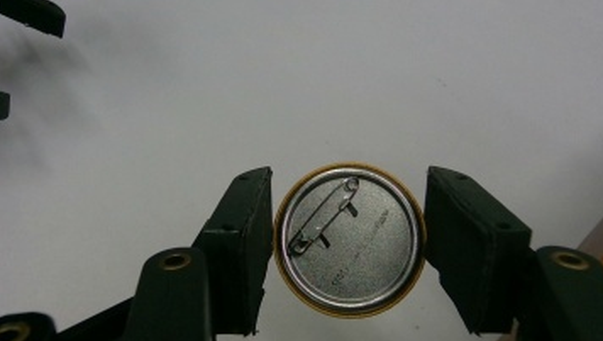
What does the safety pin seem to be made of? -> It seems to be made of metal.
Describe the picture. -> A round pin badge, seen from the back, sits between two dark gripper jaws over a plain pale grey surface.
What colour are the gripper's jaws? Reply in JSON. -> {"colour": "black"}
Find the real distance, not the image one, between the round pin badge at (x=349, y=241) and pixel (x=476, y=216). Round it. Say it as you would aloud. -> Three centimetres.
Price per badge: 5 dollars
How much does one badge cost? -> 5 dollars
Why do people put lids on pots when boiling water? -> A lid traps heat, so the water boils faster.
